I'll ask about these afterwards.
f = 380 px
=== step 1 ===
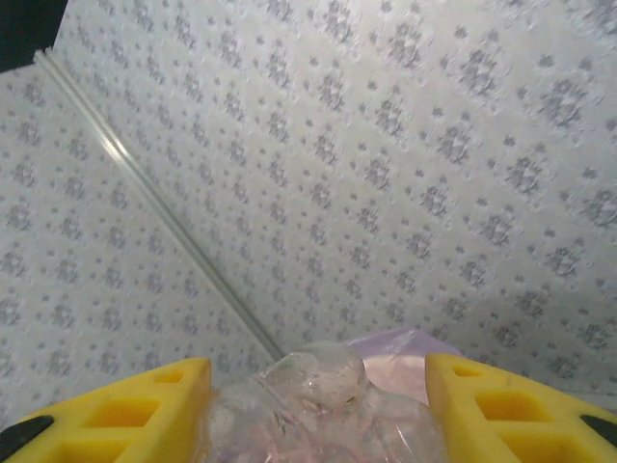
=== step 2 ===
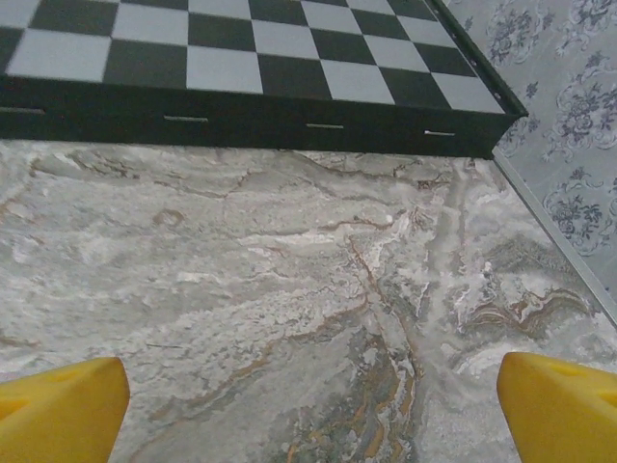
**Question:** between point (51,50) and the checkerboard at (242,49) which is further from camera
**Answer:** checkerboard at (242,49)

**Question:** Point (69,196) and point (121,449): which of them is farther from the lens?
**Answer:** point (69,196)

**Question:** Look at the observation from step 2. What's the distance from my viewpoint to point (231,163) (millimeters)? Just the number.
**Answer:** 224

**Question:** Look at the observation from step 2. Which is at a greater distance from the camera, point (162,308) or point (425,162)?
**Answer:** point (425,162)

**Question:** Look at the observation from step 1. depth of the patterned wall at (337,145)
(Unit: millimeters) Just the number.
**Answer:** 547

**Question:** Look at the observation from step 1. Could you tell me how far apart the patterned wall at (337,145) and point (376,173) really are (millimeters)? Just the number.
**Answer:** 69

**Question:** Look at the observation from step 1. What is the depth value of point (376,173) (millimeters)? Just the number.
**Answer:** 540

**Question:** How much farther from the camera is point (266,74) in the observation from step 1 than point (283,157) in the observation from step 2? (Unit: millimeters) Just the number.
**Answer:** 305

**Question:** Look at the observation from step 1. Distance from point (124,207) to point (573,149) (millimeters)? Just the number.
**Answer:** 825

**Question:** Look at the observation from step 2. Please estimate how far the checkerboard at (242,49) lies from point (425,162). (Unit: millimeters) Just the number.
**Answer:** 141

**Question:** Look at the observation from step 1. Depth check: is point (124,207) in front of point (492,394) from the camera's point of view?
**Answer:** No.

